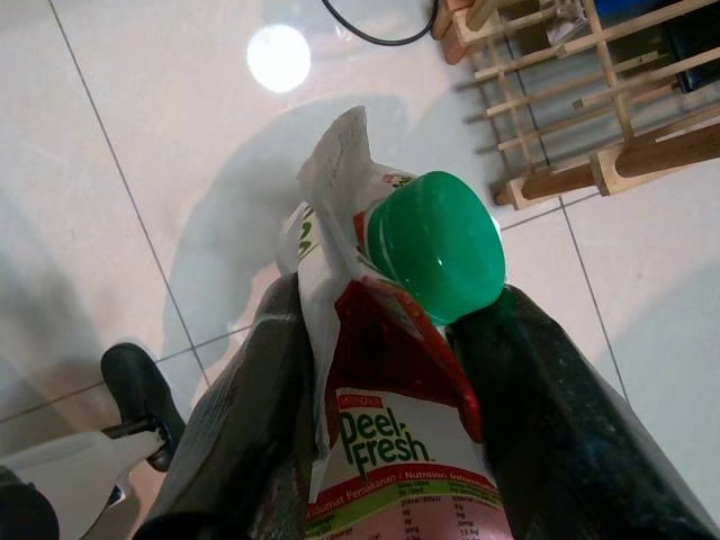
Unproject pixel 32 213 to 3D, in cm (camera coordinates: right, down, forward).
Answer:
(-44.4, -7.2, 61.3)

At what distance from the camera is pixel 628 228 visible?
658 millimetres

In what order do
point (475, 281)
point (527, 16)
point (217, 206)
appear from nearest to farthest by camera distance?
point (475, 281)
point (527, 16)
point (217, 206)

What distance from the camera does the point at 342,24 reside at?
2.001ft

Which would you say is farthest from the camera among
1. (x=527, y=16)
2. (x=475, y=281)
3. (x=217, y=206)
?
(x=217, y=206)

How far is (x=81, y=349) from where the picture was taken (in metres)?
0.632

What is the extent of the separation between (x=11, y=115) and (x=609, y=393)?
2.517 ft

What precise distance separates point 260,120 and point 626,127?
0.441 meters

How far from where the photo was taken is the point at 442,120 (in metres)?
0.628

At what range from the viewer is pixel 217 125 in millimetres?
620

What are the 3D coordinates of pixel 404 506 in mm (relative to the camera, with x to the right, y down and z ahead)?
(9, 46, 86)

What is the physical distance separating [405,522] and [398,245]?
2.10 inches

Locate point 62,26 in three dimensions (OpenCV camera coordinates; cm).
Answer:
(-39.3, -31.8, 60.0)

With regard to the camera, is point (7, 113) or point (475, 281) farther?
point (7, 113)

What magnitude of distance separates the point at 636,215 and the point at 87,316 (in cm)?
79.7

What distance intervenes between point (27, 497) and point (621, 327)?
0.728 metres

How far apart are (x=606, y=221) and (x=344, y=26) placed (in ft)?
1.517

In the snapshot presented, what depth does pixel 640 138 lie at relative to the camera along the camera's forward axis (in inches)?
15.80

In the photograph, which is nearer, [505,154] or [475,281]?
[475,281]

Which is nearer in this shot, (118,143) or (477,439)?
(477,439)

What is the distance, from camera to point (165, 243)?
0.631m

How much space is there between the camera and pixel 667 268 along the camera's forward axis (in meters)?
0.667

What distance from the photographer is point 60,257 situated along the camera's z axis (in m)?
0.619
